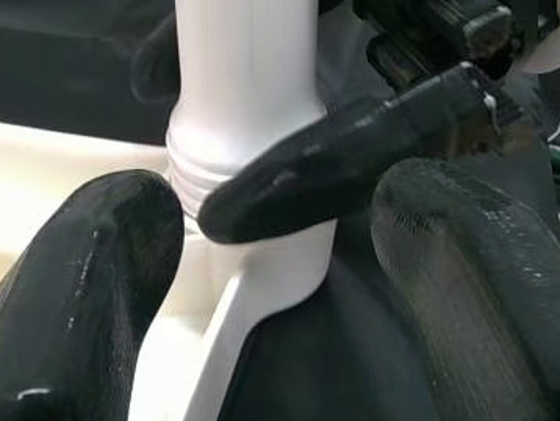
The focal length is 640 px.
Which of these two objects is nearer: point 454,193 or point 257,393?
point 454,193

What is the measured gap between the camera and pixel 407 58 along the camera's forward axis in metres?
0.17

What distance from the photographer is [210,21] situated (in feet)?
0.52

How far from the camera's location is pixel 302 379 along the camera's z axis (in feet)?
0.63

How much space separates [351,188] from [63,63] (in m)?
0.21

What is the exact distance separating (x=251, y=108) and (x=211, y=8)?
2.9 centimetres

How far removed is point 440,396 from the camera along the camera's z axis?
8.3 centimetres

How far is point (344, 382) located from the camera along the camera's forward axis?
0.634 feet

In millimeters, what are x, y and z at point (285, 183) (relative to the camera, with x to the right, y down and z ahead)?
(1, -7, 156)

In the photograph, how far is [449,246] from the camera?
3.02 inches

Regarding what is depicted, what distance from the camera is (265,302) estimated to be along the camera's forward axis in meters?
0.20

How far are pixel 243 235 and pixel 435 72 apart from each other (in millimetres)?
65

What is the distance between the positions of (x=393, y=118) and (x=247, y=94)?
3.9 centimetres

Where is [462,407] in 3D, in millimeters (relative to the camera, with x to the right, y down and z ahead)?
(20, 22, 75)

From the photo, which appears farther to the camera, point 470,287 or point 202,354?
point 202,354

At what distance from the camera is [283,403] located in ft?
0.62

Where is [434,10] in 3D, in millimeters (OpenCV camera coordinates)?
(38, -50, 157)

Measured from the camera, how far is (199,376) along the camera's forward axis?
0.16 m

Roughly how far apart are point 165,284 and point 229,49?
82 millimetres

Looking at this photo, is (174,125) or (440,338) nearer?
(440,338)
